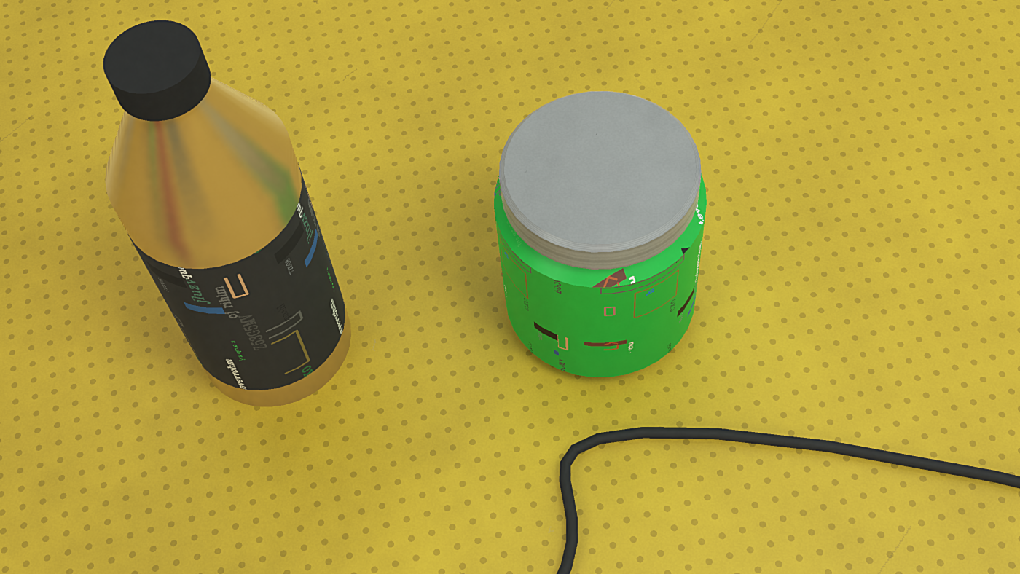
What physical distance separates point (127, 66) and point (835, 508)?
0.984 ft

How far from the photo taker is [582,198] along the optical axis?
0.452m

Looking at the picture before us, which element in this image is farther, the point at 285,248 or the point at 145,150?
the point at 285,248

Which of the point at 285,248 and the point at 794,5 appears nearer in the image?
the point at 285,248

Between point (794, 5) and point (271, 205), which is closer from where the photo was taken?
point (271, 205)

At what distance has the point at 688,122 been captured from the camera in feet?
1.929

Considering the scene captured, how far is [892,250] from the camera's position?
544mm

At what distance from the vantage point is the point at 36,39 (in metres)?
0.642

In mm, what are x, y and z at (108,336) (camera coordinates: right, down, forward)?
(-172, 21, 546)

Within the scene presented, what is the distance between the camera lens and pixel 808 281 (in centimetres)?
53.9

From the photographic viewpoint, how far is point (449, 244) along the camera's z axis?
560mm

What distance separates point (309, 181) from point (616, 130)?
175 millimetres

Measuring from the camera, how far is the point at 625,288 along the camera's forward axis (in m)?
0.458

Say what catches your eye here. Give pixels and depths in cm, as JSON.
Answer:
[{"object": "jar", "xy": [600, 232], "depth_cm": 44.4}]

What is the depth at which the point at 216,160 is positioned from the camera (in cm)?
41.0

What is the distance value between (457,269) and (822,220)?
16.0 cm

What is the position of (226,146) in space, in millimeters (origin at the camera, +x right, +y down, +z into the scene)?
(-91, -45, 411)

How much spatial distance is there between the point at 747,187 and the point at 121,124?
0.909 feet
